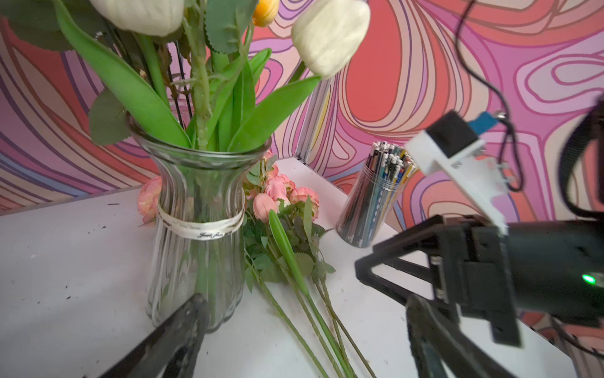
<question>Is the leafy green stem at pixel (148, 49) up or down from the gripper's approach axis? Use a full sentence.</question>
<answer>In the end effector's frame, pointing straight at the leafy green stem at pixel (148, 49) requires the gripper to move up.</answer>
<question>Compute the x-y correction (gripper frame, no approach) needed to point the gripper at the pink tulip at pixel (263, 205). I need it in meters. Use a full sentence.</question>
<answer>To line the gripper up with the pink tulip at pixel (263, 205) in its own frame, it should move 0.062 meters to the left and 0.086 meters down.</answer>
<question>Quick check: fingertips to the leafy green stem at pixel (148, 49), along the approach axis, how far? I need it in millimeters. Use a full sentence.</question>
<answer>Depth-wise, along the approach, the leafy green stem at pixel (148, 49) lies in front of the fingers by 69 millimeters.</answer>
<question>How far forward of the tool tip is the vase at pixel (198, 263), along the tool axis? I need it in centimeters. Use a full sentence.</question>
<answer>Counting only the direction the gripper points, the vase at pixel (198, 263) is ahead of the jaw tips by 8.4 centimeters.</answer>
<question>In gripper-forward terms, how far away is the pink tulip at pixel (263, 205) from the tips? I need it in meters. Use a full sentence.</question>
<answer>Measured along the approach axis, the fingertips are short of the pink tulip at pixel (263, 205) by 0.218 meters.</answer>
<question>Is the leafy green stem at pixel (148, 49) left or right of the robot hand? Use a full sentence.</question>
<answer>Horizontally, the leafy green stem at pixel (148, 49) is offset from the gripper to the left.</answer>
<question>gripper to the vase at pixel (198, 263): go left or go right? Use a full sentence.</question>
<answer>For alignment with the vase at pixel (198, 263), the direction of travel is left.</answer>
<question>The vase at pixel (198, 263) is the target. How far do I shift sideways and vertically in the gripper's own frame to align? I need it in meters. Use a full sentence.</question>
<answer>To center the vase at pixel (198, 263) on the tool axis, the gripper moves 0.098 meters to the left and 0.061 meters down.</answer>
